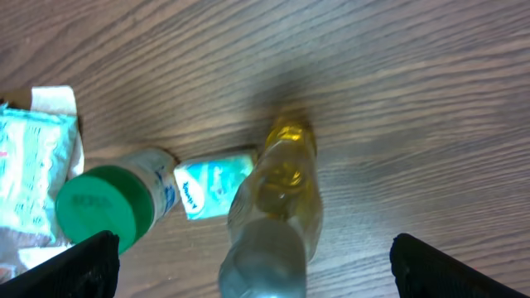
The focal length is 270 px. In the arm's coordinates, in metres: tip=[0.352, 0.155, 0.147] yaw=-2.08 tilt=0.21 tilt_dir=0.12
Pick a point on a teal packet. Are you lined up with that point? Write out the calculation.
Teal packet: pixel (210, 176)
Where the gripper would land: (261, 246)
Offset right in the image ≈ -0.062 m
Offset up in the image ≈ -0.026 m (measured parallel to the ground, though from here the point appears above the landing spot)
Image right, in the arm's axes = (cos(yaw), sin(yaw)) = (cos(-2.08), sin(-2.08)) = (-0.487, -0.873)
Image up, in the arm's axes = (-sin(yaw), cos(yaw)) = (0.873, -0.487)
Move = offset right × image right + offset up × image up = -0.062 × (-0.487, -0.873) + (-0.026) × (0.873, -0.487) = (0.007, 0.067) m
New position = tip + move = (0.352, 0.155) + (0.007, 0.067) = (0.359, 0.222) m
Distance to move = √(0.007² + 0.067²) = 0.067 m
Lined up (within 0.02 m)? 0.067 ≥ 0.02, so no
